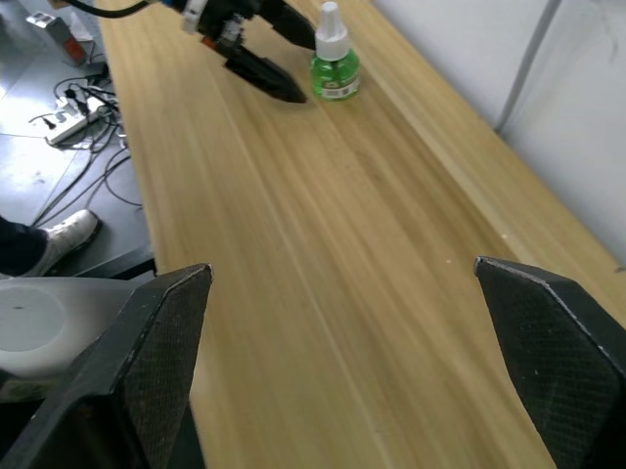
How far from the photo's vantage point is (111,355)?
62mm

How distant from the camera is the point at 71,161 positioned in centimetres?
123.1

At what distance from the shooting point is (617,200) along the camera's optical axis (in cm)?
31.3

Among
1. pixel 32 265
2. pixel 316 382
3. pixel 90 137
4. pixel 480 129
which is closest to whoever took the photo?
pixel 316 382

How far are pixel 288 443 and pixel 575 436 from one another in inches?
8.43

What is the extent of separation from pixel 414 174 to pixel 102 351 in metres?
0.305

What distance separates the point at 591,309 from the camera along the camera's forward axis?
0.068m

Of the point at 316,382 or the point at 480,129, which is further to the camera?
the point at 480,129

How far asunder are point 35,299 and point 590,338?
395mm

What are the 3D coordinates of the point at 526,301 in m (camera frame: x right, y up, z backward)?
(0.046, -0.015, -0.080)

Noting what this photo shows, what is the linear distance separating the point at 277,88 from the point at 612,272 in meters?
0.316

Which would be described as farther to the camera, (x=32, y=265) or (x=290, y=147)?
(x=32, y=265)

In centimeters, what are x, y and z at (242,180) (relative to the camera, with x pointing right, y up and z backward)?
(-6.5, 4.7, -35.5)

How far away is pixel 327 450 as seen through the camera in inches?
9.37

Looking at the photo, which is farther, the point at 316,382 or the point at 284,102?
the point at 284,102

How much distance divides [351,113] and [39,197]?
1.188 meters

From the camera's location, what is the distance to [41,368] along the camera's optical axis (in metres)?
0.332

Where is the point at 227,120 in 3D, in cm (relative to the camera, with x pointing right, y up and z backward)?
(-8.8, 11.5, -39.6)

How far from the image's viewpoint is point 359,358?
10.35 inches

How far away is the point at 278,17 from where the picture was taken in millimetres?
348

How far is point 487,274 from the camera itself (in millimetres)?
99

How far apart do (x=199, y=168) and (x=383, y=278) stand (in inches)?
8.13

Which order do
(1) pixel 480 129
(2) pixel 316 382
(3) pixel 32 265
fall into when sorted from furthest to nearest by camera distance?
(3) pixel 32 265
(1) pixel 480 129
(2) pixel 316 382
